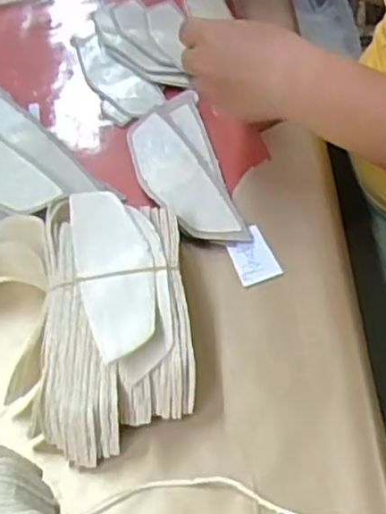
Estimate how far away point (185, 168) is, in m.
0.580
